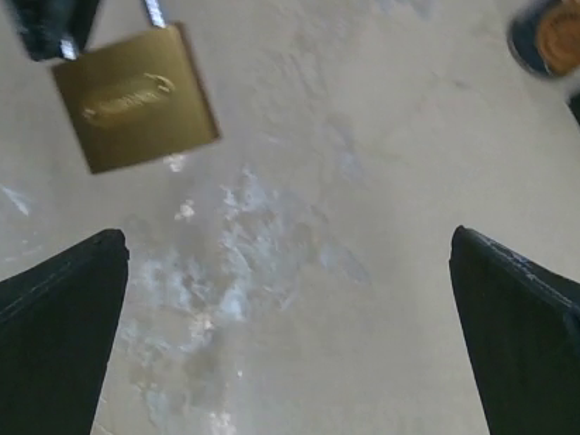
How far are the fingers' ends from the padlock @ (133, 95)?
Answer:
About 88 millimeters.
